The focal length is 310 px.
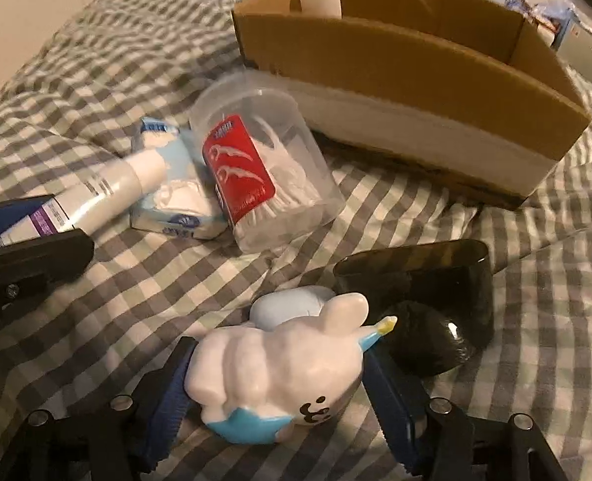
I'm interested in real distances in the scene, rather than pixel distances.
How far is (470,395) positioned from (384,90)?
6.20 inches

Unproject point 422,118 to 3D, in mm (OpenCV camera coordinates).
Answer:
(74, -72, 159)

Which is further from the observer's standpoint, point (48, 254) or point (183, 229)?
point (183, 229)

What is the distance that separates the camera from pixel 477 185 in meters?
0.189

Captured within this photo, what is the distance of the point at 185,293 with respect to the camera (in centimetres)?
14.7

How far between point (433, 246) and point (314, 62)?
0.383 feet

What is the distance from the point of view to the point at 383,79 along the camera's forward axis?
14.6 cm

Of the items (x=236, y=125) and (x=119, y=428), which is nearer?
(x=119, y=428)

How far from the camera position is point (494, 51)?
225mm

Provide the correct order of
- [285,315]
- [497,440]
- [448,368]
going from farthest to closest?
[285,315]
[448,368]
[497,440]

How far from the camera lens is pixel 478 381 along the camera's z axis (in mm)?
102

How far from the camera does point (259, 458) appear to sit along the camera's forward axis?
0.328 ft

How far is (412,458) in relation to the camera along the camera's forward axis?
2.35 inches

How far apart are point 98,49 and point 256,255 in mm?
227

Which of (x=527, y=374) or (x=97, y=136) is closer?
(x=527, y=374)

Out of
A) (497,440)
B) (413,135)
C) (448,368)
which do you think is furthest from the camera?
(413,135)

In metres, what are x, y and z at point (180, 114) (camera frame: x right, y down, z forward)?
(-0.081, -0.091, 0.195)

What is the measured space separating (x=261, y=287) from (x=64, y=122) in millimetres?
169

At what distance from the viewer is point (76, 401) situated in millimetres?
92

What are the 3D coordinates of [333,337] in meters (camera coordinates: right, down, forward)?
(0.012, 0.032, 0.097)

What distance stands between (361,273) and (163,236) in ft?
0.328

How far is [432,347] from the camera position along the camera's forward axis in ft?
0.362

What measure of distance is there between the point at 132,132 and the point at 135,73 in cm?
6.0
